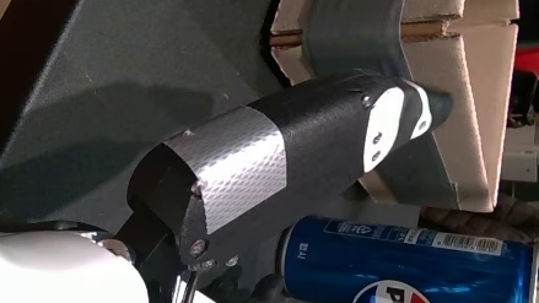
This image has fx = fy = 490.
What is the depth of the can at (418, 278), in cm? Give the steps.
Actual size ≈ 12.7 cm
Edge pixels: (280, 257), (533, 297)
Size in pixels = sqrt((533 - 280)^2 + (297 - 257)^2) = 256 px
Distance = focal length * actual size / size in pixels = 490 * 12.7 / 256 = 24.3 cm
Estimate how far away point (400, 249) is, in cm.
24.6
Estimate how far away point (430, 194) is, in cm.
35.5
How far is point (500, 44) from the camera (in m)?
0.421
